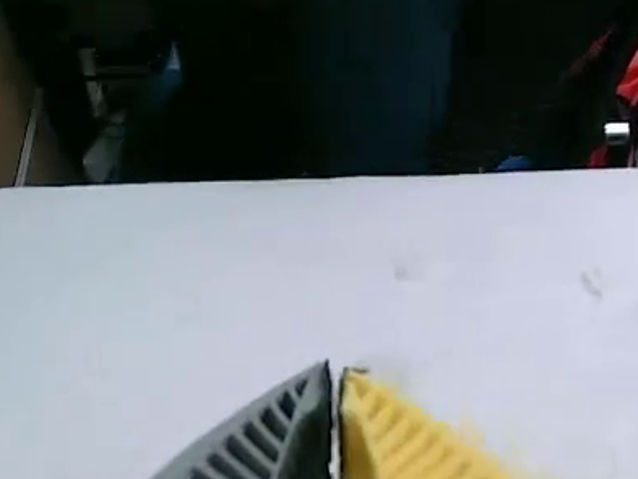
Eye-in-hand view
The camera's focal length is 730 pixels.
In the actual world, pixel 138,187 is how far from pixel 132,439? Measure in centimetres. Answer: 20.8 centimetres.
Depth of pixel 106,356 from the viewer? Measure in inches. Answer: 15.0 inches.
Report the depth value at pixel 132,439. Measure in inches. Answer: 13.4 inches.
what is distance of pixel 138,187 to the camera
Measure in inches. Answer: 19.8 inches.
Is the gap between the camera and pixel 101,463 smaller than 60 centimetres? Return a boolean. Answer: True
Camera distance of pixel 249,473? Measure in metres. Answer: 0.098 metres.
